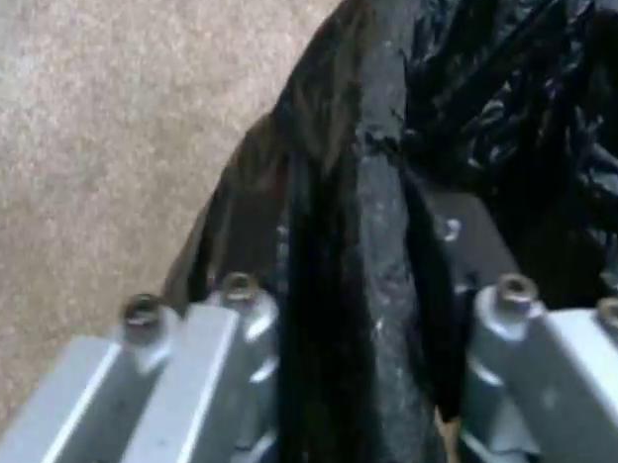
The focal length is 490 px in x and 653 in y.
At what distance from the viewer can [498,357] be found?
8.2 cm

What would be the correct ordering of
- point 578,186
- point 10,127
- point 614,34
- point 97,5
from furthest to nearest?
1. point 97,5
2. point 10,127
3. point 578,186
4. point 614,34

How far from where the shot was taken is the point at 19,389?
282mm

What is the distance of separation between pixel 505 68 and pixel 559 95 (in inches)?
1.23

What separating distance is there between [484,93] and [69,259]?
10.65 inches

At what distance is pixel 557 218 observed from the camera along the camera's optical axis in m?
0.214

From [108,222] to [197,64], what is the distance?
5.94 inches

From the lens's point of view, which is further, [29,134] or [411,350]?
[29,134]

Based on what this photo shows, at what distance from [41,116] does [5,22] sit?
0.067 meters

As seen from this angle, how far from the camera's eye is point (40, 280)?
307mm

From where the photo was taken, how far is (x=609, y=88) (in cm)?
19.3

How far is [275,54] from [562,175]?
345mm

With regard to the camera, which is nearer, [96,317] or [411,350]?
[411,350]

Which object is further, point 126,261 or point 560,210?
point 126,261

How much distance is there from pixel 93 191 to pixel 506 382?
325mm

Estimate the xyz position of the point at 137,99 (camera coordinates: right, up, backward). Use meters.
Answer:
(-0.141, 0.082, -0.391)

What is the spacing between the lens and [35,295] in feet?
0.993

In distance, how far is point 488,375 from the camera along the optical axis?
3.33 inches

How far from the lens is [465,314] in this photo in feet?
0.288

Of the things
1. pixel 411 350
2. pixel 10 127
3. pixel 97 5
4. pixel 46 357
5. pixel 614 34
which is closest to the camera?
pixel 411 350

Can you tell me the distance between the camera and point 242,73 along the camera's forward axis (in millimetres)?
463

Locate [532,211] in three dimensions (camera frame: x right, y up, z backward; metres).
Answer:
(0.101, 0.007, -0.218)

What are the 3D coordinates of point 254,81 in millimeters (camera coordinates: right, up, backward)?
(-54, 111, -468)
